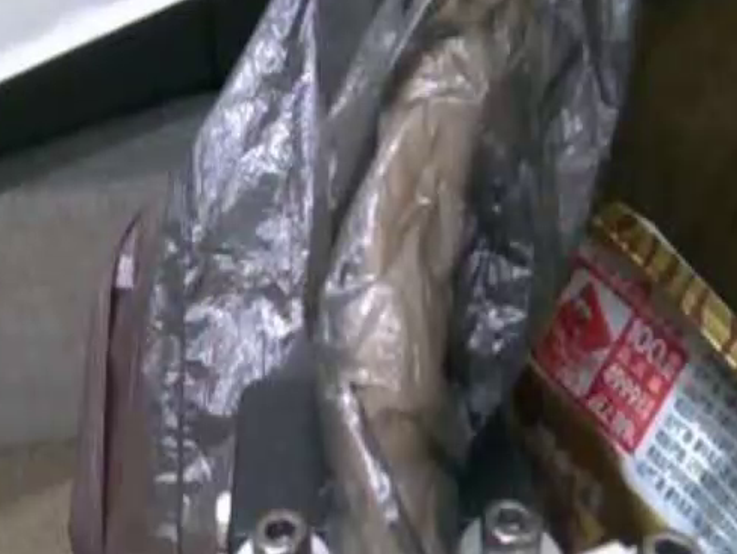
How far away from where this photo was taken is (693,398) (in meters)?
0.18

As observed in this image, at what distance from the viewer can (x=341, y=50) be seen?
0.14m

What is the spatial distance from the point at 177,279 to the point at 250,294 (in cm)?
1.7

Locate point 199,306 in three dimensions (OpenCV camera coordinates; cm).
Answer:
(-3.2, 0.4, 13.7)

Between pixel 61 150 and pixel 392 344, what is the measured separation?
355mm

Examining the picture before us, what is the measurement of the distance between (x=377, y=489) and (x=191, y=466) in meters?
0.05

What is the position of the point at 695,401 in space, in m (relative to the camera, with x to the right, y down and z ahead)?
(0.076, 0.022, 0.179)

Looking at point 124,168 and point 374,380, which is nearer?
point 374,380

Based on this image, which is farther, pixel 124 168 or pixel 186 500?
pixel 124 168

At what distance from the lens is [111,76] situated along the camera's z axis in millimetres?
369

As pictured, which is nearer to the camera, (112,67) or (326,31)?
(326,31)

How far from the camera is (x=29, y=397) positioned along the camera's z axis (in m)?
0.49

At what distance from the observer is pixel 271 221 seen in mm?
137

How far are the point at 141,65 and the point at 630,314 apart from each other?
0.903ft

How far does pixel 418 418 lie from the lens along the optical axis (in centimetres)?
10.1

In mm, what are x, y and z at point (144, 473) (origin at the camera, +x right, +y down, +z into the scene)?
(-42, 27, 132)

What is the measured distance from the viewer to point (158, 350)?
0.452ft

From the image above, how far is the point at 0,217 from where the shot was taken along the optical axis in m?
0.41

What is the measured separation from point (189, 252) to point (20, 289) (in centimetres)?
35.2

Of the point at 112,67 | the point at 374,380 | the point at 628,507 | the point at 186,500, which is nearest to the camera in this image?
the point at 374,380

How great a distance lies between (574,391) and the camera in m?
0.19

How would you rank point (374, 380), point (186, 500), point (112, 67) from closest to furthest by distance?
point (374, 380), point (186, 500), point (112, 67)
